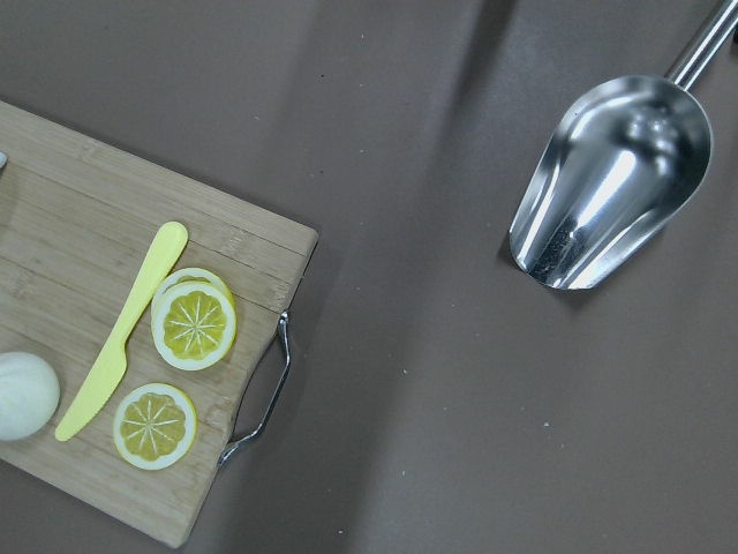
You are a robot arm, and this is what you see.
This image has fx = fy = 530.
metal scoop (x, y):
[611, 185]
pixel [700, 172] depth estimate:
0.337 m
